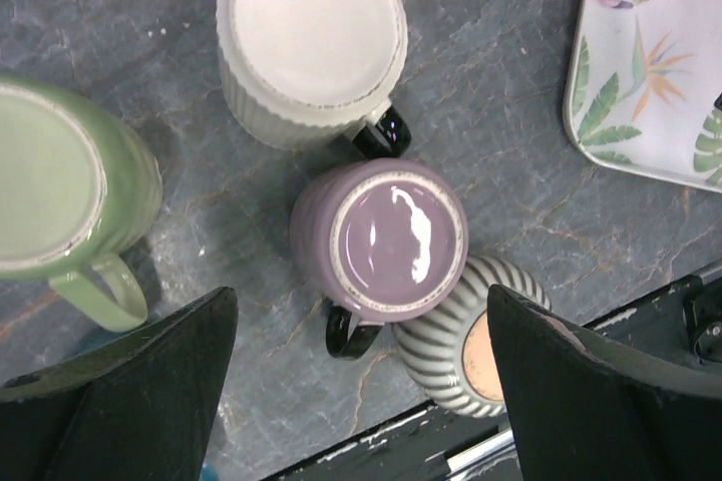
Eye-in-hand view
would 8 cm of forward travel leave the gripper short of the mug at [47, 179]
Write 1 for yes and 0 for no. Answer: 0
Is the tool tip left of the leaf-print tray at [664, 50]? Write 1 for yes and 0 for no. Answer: 1
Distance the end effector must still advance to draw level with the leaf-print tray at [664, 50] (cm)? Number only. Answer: 25.9
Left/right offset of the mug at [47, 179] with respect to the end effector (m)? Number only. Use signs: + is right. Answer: -0.122
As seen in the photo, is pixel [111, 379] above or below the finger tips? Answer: below
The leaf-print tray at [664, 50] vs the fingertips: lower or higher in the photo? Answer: higher
